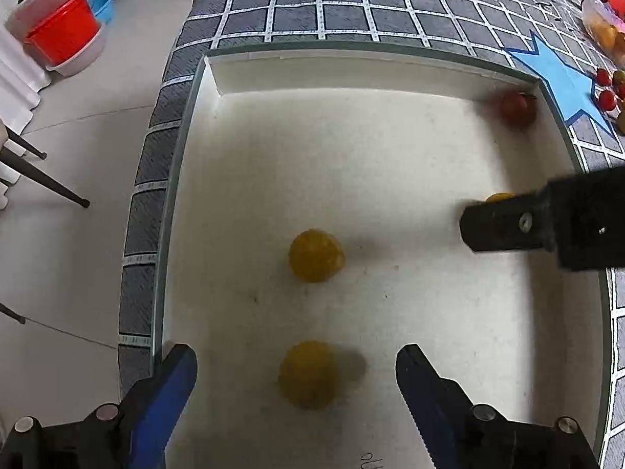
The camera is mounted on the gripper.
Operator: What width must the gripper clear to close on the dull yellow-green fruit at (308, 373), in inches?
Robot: About 1.0 inches.
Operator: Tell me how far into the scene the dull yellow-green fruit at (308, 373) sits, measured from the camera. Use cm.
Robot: Depth: 12.7 centimetres.
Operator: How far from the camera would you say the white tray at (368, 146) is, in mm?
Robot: 156 millimetres.
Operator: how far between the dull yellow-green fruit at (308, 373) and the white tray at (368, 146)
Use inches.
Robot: That's roughly 4.6 inches.
